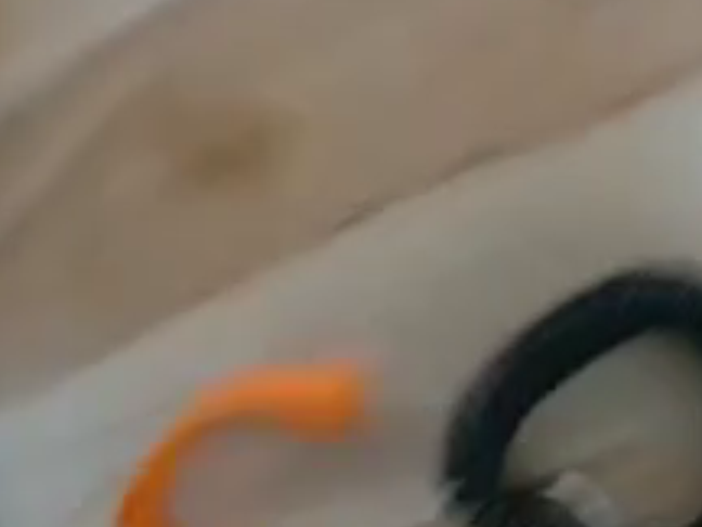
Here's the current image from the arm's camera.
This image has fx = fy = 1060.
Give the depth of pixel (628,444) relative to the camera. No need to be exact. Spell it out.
One hundred forty-eight millimetres
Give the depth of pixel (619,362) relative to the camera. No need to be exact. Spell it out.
One hundred forty-seven millimetres
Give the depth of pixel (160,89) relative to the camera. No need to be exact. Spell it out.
One hundred fifty-six millimetres
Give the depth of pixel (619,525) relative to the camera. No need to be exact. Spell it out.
One hundred forty-eight millimetres
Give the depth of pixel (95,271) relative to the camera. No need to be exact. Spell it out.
One hundred sixty-two millimetres
